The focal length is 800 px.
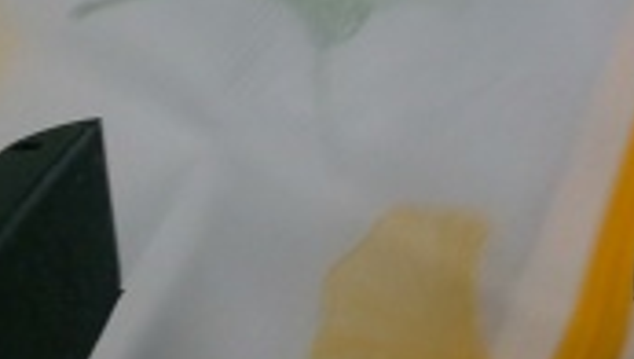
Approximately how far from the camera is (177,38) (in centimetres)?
15.4

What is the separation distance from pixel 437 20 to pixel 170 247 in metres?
0.072

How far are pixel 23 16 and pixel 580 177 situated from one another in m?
0.110

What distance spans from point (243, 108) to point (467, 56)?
46 mm

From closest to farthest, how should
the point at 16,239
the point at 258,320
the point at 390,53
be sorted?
1. the point at 16,239
2. the point at 258,320
3. the point at 390,53

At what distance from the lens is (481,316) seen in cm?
13.5

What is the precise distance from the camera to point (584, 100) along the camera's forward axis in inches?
6.18

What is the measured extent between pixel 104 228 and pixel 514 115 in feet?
0.281

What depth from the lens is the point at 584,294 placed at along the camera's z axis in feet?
0.456

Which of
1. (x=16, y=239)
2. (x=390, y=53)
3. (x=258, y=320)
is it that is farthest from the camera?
(x=390, y=53)

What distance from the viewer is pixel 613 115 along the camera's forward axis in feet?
0.513

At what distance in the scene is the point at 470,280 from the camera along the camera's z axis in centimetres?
13.7

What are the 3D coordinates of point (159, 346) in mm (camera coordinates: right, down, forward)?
(-25, 27, 126)

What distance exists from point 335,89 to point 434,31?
26 mm

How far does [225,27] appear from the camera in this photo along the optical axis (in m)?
0.156

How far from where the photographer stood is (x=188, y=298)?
13.0cm

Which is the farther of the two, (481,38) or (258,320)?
(481,38)

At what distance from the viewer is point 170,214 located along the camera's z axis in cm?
13.7

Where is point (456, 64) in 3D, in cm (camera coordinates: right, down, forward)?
(2.8, -2.3, 15.7)

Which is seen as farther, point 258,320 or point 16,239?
point 258,320

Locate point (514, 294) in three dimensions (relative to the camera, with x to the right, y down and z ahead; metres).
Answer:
(0.034, 0.020, 0.138)
